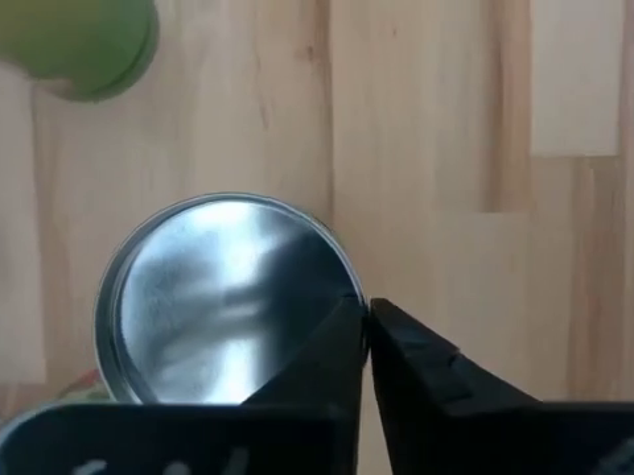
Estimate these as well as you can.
the shiny carrot lid at 219,304 or the spot at 176,186 nearer camera: shiny carrot lid at 219,304
viewer distance to the spot at 563,399 (cm): 20.4
the spot at 145,186 distance from lens (cm): 20.2
the spot at 486,347 camera distance (cm): 20.4
the spot at 567,90 depth (from camera) (cm): 19.6
the spot at 490,99 distance to camera (cm): 19.7
the spot at 124,126 z distance from camera (cm): 20.0
